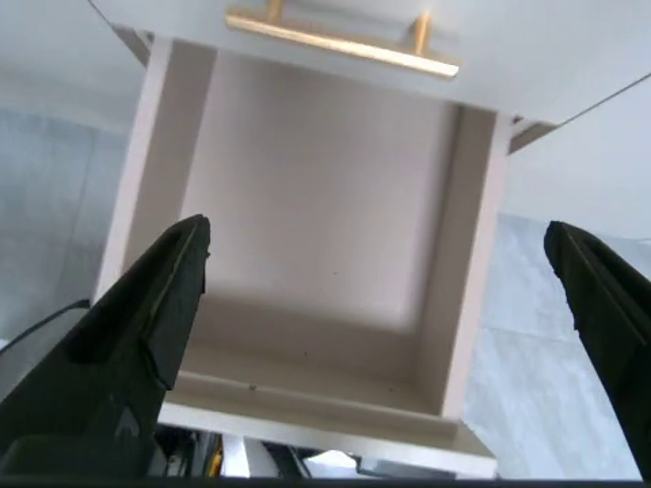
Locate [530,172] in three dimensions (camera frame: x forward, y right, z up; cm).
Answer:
(64.7, 30.8, 10.7)

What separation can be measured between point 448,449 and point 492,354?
1.975 ft

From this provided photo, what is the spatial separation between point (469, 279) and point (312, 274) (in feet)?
0.686

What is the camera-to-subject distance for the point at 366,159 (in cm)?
57.7

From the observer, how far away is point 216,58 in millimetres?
564

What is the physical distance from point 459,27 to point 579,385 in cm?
90.5

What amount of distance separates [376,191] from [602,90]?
0.278 m

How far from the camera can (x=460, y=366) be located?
1.394 ft

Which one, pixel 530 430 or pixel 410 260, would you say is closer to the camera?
pixel 410 260

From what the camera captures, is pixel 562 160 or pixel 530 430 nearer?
pixel 562 160

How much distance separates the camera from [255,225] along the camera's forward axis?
56.9 cm

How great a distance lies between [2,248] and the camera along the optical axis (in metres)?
0.919

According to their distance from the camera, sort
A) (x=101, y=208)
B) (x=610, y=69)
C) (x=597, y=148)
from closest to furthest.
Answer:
(x=610, y=69), (x=597, y=148), (x=101, y=208)

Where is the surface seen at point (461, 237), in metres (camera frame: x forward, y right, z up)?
(0.470, 0.147, 0.006)

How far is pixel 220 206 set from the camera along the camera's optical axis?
569 mm

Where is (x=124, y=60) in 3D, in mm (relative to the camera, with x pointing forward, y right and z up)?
(456, -203, 186)

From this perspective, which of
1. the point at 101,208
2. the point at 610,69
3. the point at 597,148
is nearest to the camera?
the point at 610,69

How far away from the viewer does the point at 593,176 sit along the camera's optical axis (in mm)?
614

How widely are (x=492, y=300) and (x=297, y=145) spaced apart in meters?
0.596

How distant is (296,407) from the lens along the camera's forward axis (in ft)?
1.372

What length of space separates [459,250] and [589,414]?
73.8 centimetres

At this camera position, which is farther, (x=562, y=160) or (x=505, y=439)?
(x=505, y=439)

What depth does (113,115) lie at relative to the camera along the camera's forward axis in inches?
27.34
